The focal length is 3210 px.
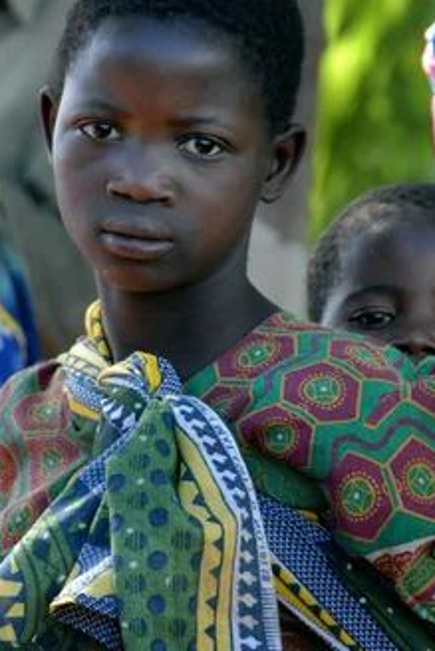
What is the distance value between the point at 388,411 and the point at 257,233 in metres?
3.63

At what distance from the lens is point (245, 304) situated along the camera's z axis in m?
3.79

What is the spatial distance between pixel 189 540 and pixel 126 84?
531 mm

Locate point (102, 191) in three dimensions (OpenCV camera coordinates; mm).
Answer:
(-129, -150, 3594)

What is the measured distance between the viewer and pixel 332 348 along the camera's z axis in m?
3.64

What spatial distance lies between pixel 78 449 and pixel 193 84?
45cm

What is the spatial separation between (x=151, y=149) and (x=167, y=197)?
0.20 ft

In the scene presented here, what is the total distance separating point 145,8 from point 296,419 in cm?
51

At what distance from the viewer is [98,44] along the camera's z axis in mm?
3667

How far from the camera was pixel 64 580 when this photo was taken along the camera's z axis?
11.3 ft

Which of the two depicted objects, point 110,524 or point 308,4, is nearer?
point 110,524

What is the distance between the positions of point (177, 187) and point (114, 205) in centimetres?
8

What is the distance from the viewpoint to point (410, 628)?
11.9ft

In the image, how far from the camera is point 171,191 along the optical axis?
3.54 m

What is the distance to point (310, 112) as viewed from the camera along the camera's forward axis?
710 cm

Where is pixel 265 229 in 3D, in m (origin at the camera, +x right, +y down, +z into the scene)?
(0.11, -0.22, 7.21)

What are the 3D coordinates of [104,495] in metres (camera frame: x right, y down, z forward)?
(-0.12, 0.18, 3.46)

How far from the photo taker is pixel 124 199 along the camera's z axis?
3.57m

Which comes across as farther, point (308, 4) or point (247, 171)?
point (308, 4)

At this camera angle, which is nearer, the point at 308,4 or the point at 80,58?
the point at 80,58

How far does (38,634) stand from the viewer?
11.3 ft
